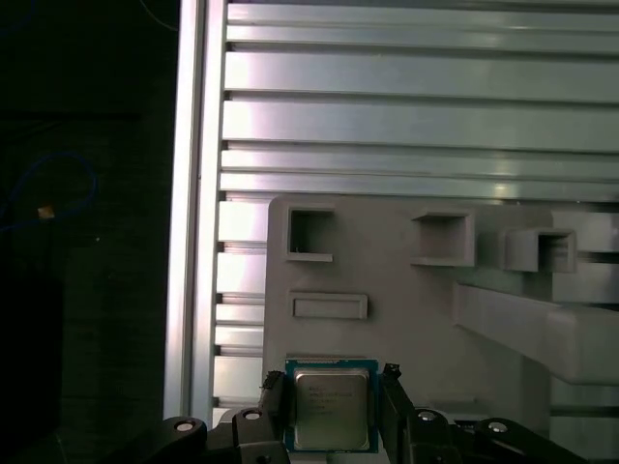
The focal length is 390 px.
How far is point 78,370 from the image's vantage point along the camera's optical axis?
1139mm

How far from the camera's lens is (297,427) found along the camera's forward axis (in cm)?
14.1

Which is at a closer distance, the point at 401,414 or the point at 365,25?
the point at 401,414

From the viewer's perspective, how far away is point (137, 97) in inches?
46.18

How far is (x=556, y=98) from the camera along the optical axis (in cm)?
30.1

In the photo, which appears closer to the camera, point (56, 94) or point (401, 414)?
point (401, 414)

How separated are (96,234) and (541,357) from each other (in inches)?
48.87

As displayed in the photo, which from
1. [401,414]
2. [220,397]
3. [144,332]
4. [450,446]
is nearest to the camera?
[450,446]

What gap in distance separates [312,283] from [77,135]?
119.0 cm

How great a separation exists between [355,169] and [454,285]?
116 mm

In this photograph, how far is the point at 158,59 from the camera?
1174mm

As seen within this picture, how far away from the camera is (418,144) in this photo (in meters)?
0.30

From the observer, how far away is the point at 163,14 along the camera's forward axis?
1177 mm

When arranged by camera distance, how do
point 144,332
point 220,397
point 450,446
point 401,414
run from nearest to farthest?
point 450,446 → point 401,414 → point 220,397 → point 144,332

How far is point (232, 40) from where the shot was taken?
1.000 feet

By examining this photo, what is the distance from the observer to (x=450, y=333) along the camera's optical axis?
0.29m

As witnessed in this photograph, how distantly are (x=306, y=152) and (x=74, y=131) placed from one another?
1.16 metres

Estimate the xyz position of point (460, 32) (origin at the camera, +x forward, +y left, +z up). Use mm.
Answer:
(303, -122, 164)

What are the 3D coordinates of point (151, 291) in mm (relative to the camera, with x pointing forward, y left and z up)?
(1146, 470, -163)

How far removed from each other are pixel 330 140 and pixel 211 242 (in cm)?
12.2

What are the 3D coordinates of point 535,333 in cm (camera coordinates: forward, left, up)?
(18.5, -11.1, -4.7)

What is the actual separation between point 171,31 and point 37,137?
53.2 cm
